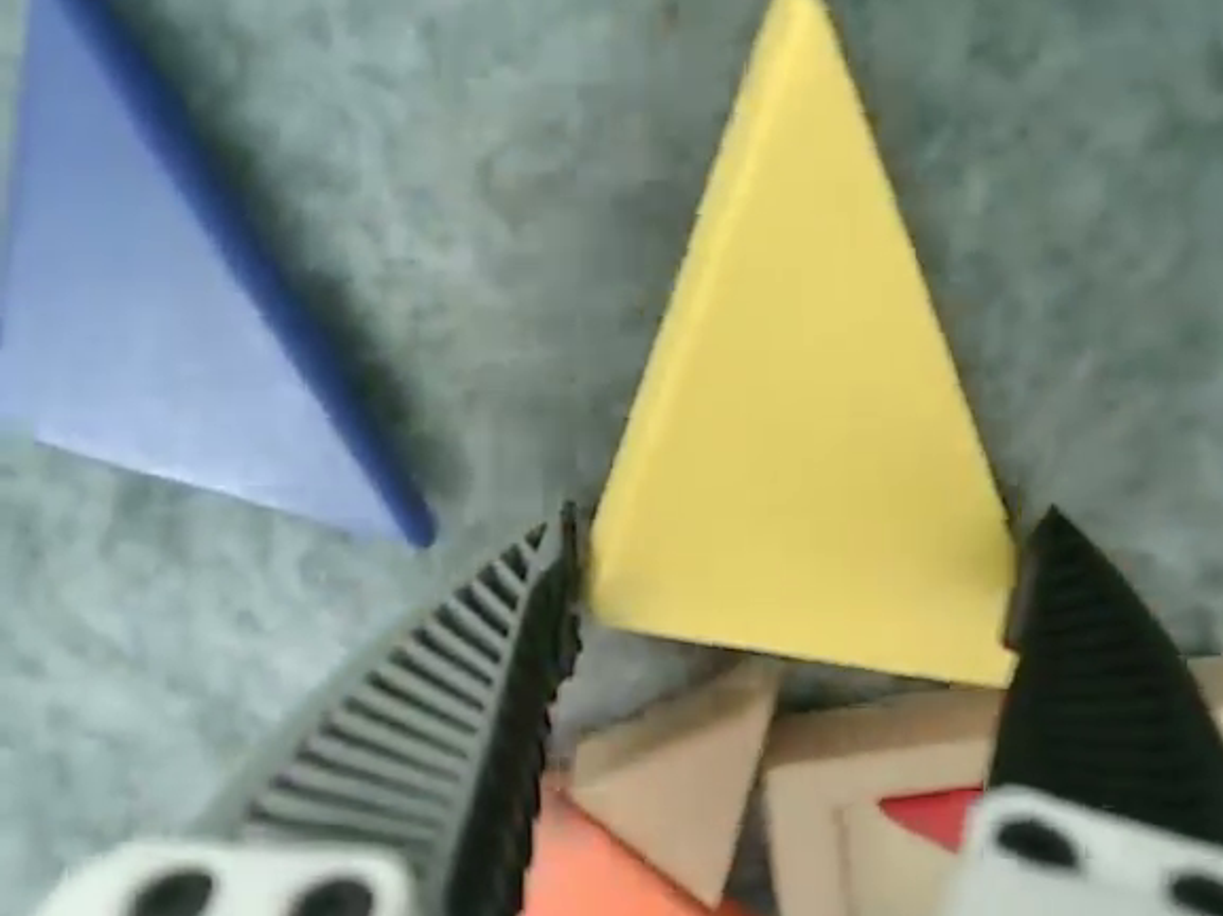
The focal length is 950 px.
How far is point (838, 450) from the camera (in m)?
0.111
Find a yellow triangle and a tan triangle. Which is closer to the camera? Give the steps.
Yellow triangle: at (806, 397), depth ~ 10.7 cm
Tan triangle: at (679, 768), depth ~ 12.9 cm
Comparison: 10.7 < 12.9
Closer to the camera: yellow triangle
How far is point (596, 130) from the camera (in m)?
0.099
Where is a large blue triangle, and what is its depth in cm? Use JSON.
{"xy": [149, 314], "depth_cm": 9.6}
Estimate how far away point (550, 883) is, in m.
0.137
